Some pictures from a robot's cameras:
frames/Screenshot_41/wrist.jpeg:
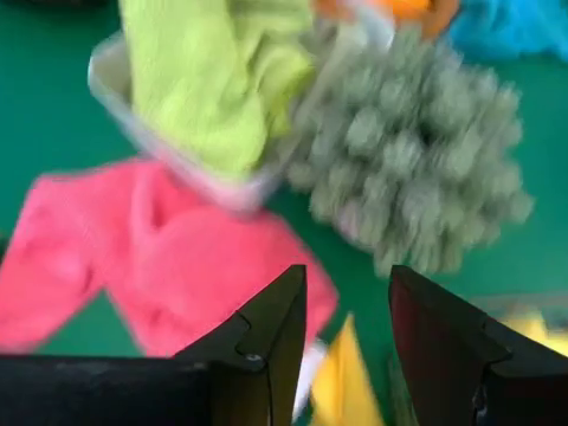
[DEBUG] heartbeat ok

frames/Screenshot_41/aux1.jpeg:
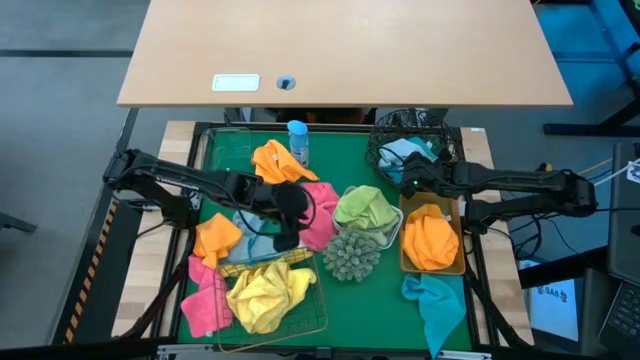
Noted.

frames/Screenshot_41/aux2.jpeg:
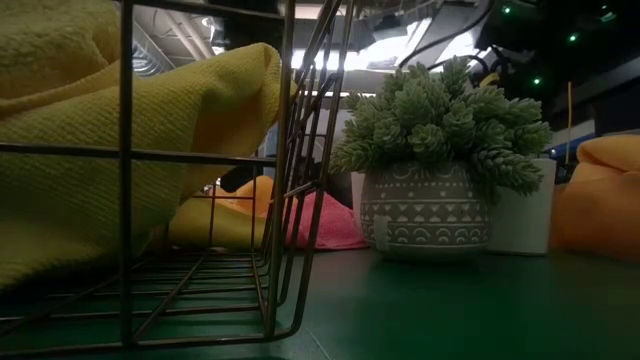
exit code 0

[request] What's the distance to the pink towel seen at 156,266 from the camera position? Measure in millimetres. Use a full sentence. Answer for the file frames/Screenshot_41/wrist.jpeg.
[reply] The depth of the pink towel seen at 156,266 is 247 millimetres.
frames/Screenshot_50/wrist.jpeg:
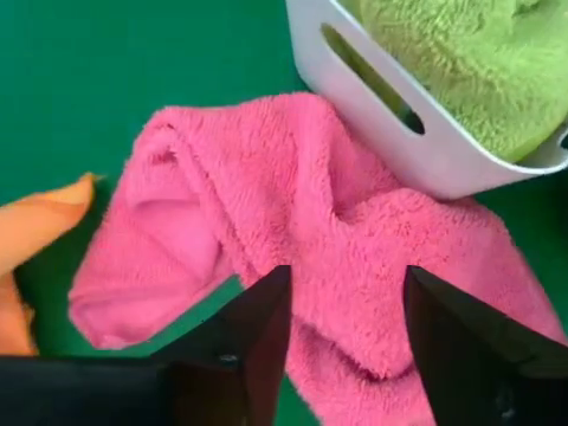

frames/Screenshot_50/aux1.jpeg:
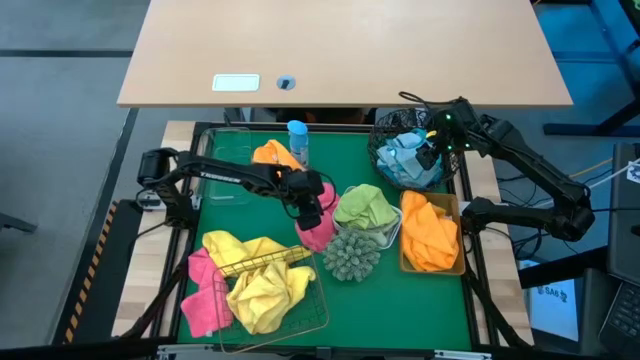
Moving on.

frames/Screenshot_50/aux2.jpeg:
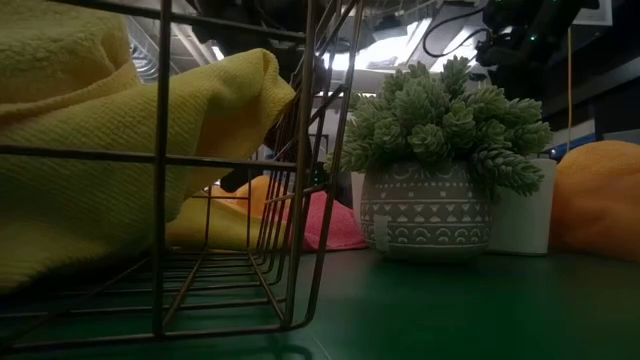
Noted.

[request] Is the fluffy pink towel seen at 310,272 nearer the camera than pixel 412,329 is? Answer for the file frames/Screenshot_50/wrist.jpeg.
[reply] nope
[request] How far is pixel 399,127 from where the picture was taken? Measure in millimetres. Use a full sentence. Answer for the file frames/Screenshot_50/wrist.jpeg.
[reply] From the lens, pixel 399,127 is about 148 millimetres away.
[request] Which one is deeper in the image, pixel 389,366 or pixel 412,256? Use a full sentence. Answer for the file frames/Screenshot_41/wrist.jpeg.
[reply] Of pixel 412,256 and pixel 389,366, the more remote from the camera is pixel 389,366.
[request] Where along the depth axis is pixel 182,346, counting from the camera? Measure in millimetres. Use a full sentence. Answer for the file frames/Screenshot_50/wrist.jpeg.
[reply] Pixel 182,346 appears at a camera distance of 62 millimetres.
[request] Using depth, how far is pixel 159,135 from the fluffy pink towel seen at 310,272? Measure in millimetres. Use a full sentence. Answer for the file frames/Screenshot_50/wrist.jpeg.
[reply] Taking depth into account, pixel 159,135 and the fluffy pink towel seen at 310,272 are 87 millimetres apart.
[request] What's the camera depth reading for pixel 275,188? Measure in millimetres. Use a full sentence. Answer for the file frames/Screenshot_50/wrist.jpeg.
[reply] Pixel 275,188 sits 167 millimetres from the camera.
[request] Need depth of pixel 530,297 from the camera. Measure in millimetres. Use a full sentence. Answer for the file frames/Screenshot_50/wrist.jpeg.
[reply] The estimated depth of pixel 530,297 from the camera is 182 millimetres.
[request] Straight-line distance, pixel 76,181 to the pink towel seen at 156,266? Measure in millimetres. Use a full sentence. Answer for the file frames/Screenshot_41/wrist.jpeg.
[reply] The estimated distance from the pink towel seen at 156,266 to pixel 76,181 is 87 millimetres.
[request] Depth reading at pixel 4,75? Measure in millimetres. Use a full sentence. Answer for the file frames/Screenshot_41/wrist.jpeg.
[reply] The camera's distance to pixel 4,75 comes out to 330 millimetres.
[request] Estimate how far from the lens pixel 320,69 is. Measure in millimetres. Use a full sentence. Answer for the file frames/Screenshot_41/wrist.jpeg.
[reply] The camera's distance to pixel 320,69 comes out to 265 millimetres.
